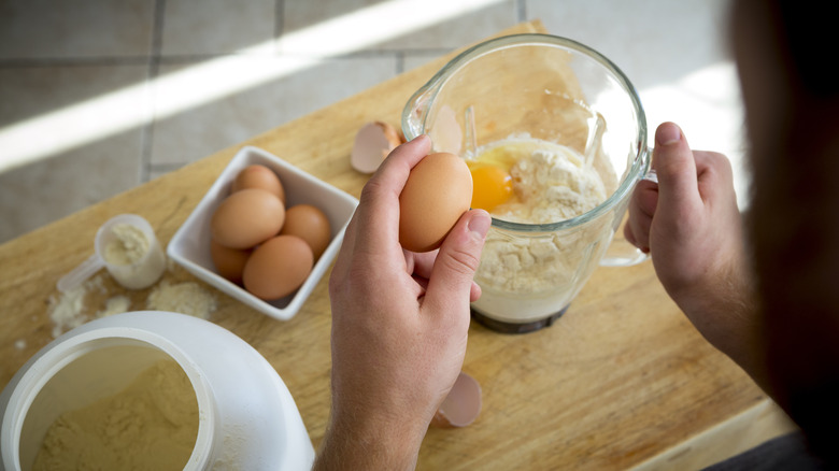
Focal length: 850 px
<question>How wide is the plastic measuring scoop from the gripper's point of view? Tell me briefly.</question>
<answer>Just about 5.1 centimeters.</answer>
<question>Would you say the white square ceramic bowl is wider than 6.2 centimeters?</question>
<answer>yes</answer>
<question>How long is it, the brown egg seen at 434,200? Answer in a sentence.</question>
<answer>I'd say 5.8 centimeters.</answer>
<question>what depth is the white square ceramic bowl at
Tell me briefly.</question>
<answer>Approximately 63.2 centimeters.</answer>
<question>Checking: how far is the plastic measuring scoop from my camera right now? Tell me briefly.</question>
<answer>Approximately 59.5 centimeters.</answer>
